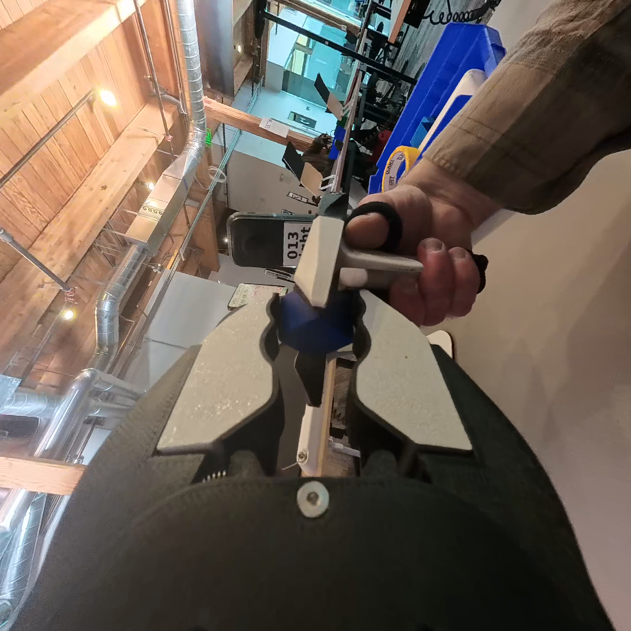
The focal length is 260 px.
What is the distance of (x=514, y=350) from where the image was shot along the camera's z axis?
0.27 meters

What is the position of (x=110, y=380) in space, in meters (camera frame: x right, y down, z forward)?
(-2.203, 0.696, 2.851)

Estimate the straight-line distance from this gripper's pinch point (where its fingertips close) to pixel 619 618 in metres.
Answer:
0.27

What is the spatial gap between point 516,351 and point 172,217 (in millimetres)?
4255

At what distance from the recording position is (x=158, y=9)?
307.2 cm

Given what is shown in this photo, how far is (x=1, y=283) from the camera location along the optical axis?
2424 mm

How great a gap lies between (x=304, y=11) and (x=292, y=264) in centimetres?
632.8

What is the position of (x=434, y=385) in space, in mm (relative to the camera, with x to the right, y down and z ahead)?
(35, 20, 77)

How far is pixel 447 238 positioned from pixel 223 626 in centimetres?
22.3

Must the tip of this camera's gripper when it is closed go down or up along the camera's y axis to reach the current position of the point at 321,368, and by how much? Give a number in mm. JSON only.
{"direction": "down", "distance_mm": 36}

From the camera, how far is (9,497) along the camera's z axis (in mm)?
2022

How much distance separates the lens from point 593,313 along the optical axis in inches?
8.40

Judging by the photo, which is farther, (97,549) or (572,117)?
(572,117)

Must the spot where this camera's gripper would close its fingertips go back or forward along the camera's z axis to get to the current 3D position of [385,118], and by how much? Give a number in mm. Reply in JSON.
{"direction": "forward", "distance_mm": 3374}

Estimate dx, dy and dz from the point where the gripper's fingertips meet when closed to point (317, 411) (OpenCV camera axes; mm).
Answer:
(2, 123, 166)

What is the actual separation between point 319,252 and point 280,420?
6.7 centimetres

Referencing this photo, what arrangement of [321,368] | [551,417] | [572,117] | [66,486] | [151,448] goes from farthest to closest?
[66,486] > [551,417] > [572,117] > [321,368] > [151,448]

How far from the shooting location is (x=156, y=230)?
3.29 m

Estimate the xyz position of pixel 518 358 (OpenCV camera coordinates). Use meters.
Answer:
(0.204, 0.043, 0.266)

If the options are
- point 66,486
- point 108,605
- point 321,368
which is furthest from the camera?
point 66,486

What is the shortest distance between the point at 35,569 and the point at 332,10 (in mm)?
8192

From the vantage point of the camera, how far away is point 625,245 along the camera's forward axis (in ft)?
0.67

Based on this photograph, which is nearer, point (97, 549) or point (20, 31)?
point (97, 549)

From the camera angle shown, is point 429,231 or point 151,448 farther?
point 429,231

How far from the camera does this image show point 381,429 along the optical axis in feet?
0.22

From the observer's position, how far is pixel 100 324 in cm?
294.4

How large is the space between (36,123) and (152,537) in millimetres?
3835
